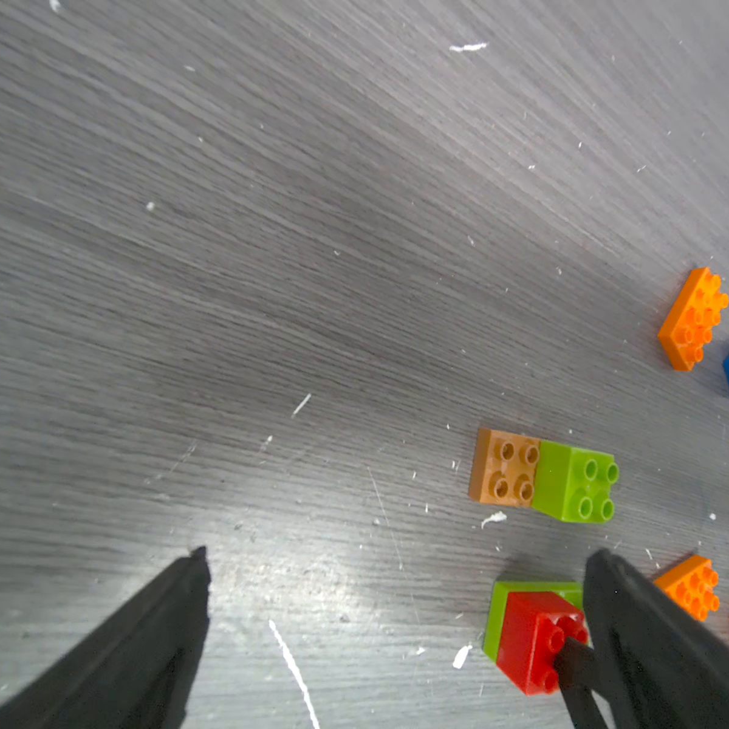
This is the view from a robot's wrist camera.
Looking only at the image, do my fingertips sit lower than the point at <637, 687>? no
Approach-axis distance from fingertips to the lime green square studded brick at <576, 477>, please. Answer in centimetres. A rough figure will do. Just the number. 8
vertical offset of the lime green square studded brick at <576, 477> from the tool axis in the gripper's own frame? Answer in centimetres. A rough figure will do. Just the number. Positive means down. 5
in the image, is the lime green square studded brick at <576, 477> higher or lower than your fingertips higher
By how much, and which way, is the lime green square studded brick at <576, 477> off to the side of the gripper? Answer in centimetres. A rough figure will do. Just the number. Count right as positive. 9
